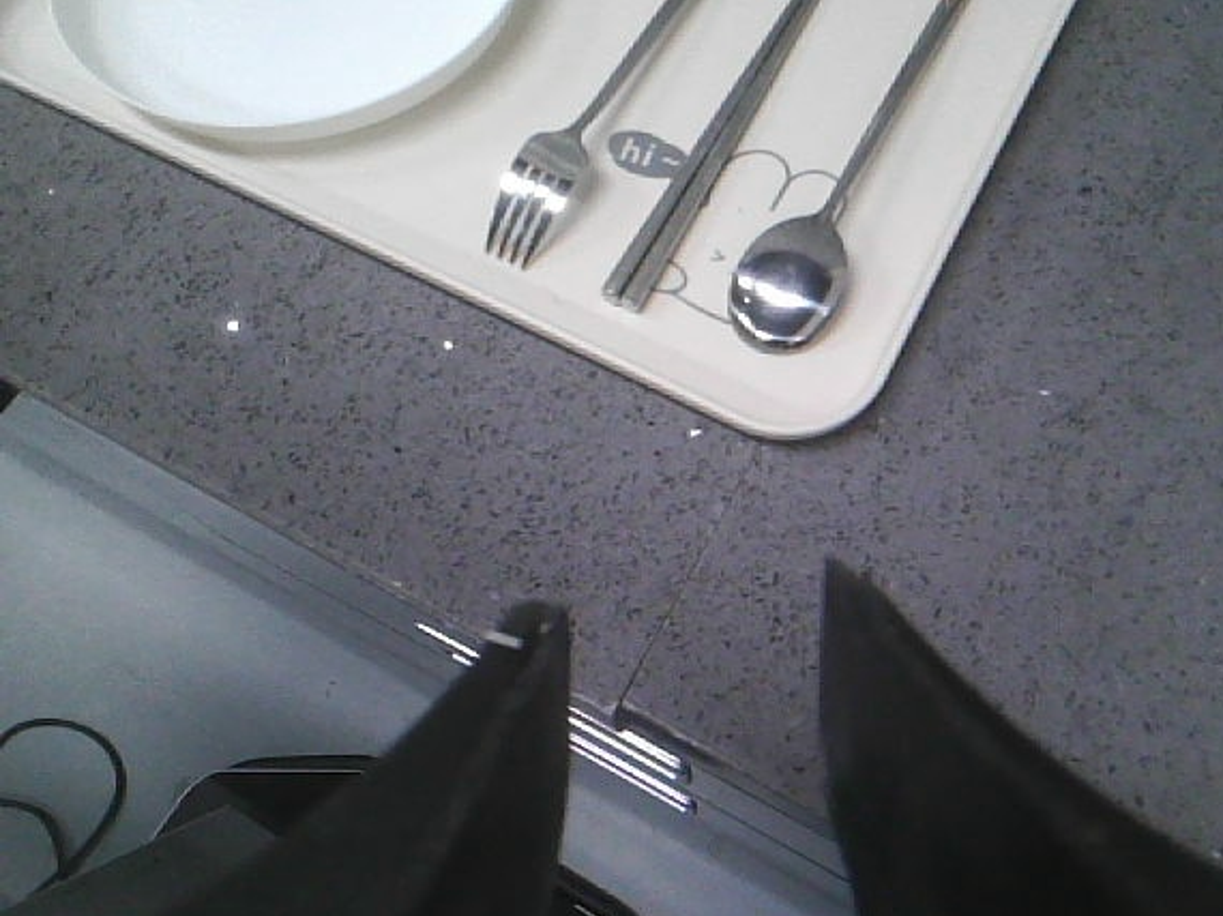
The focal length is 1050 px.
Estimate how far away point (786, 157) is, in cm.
38.3
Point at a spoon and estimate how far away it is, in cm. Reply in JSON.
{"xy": [788, 282], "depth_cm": 35.0}
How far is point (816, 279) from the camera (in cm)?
34.9
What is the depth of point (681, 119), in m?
0.391
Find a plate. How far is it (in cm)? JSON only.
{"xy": [273, 18], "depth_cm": 41.1}
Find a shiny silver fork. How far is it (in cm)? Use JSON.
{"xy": [550, 164], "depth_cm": 36.5}
